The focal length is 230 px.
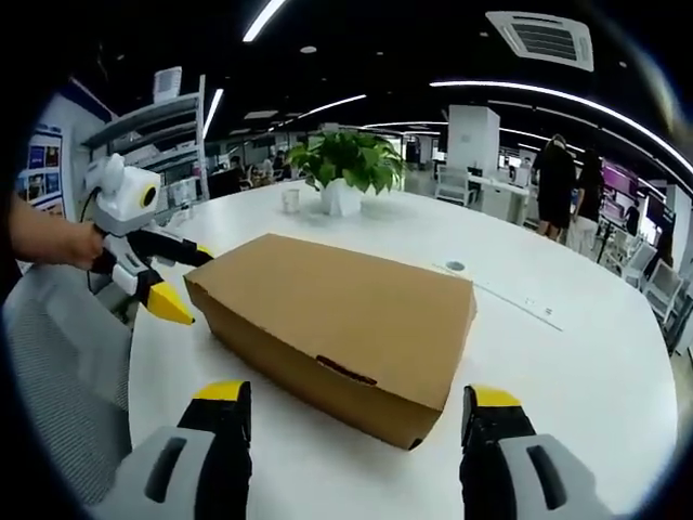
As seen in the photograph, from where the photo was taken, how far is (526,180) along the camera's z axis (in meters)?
3.665

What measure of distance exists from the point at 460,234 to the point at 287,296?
0.579m

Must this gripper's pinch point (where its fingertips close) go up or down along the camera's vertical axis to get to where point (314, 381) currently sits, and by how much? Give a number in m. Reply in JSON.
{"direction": "down", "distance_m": 0.021}

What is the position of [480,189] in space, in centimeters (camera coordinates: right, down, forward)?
(180.6, -131.6, 280.4)

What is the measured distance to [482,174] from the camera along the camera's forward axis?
13.809 feet

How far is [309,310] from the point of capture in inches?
6.94

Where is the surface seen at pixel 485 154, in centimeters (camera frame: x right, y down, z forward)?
(291.0, -281.3, 399.4)

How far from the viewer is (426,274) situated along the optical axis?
0.731 feet

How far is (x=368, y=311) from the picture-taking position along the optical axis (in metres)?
0.176

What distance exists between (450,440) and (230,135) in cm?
730.0

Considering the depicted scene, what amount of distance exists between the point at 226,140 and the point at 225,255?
698.1cm

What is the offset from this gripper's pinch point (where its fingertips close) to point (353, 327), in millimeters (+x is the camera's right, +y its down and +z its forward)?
(-13, -21, 32)

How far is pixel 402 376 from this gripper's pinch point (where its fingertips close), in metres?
0.016

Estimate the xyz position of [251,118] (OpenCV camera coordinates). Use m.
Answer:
(-2.872, -4.413, 4.654)

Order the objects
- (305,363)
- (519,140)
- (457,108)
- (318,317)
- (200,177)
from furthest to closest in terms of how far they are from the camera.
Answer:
(519,140)
(457,108)
(200,177)
(318,317)
(305,363)

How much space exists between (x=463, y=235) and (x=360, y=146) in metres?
0.404

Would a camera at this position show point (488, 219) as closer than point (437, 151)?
Yes

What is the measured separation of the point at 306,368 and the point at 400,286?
10.9 centimetres

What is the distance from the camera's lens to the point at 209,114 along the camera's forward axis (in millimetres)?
3291

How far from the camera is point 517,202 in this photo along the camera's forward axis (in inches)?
93.82

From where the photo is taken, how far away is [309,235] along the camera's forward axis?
0.583 m

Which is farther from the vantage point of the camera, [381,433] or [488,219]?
[488,219]

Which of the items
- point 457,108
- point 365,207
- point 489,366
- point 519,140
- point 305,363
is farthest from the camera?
point 519,140

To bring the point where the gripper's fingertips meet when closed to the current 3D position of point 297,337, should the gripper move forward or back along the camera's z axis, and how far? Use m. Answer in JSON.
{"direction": "forward", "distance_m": 0.022}

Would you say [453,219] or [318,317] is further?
[453,219]

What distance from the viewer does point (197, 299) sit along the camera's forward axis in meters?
0.224

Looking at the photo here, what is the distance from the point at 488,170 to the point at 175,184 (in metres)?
5.713
